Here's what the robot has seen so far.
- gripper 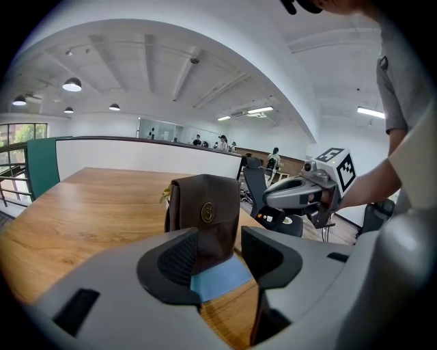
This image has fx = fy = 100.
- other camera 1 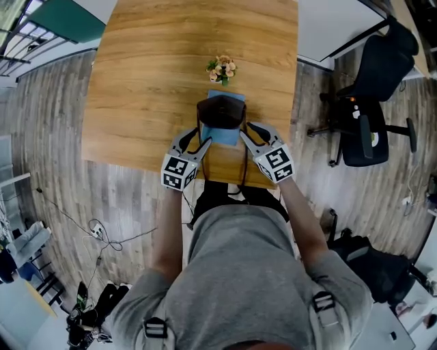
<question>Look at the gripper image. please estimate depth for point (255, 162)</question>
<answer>The depth of point (255, 162) is 117.7 centimetres.</answer>
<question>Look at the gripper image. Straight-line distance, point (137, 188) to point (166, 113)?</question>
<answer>The actual distance between point (137, 188) and point (166, 113) is close to 547.9 centimetres.</answer>
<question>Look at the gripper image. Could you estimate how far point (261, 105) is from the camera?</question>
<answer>From the look of it, point (261, 105) is 335.6 centimetres from the camera.</answer>
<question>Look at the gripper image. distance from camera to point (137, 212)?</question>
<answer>The z-distance from the camera to point (137, 212) is 30.0 centimetres.</answer>
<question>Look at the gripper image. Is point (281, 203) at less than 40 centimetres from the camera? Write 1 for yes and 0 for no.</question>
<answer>1</answer>
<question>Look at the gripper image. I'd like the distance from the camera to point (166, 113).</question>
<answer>Looking through the camera, point (166, 113) is about 437.6 centimetres away.</answer>
